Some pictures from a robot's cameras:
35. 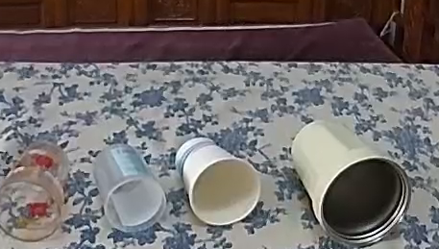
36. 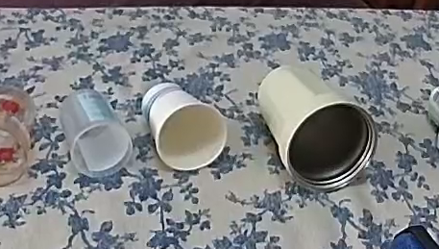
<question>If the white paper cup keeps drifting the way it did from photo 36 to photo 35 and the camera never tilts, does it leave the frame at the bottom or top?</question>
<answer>bottom</answer>
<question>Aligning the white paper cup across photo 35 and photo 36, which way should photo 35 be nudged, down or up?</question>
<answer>up</answer>
